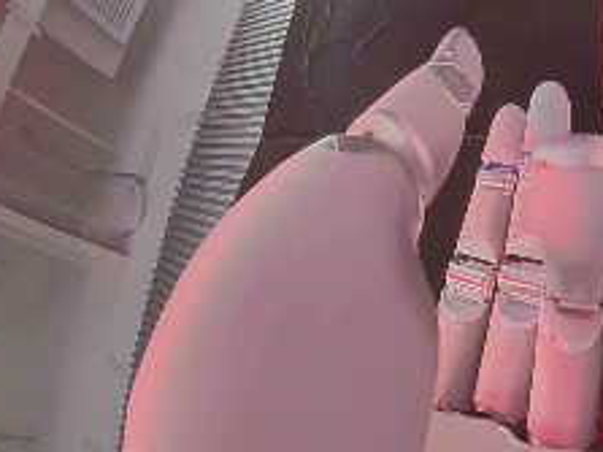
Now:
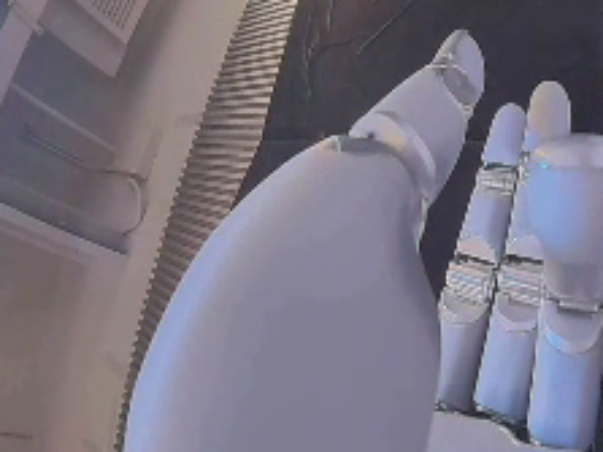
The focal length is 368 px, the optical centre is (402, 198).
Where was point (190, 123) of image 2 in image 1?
[190, 123]
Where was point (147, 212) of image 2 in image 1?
[147, 213]
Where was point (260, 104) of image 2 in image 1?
[259, 103]
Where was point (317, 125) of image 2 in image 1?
[316, 124]
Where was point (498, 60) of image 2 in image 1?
[497, 59]
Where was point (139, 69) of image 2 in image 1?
[138, 70]
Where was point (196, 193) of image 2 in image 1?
[195, 193]
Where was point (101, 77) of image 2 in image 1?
[100, 78]
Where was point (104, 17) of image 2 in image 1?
[102, 19]
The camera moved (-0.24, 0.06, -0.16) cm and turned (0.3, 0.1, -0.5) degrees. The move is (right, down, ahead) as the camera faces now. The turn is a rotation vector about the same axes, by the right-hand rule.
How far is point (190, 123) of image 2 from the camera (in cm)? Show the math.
Same point in image 1: (190, 123)
Lens distortion: too large to triangulate
Depth ≈ 153.5 cm
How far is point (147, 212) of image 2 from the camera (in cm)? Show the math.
Same point in image 1: (147, 213)
Lens distortion: too large to triangulate
Depth ≈ 150.0 cm
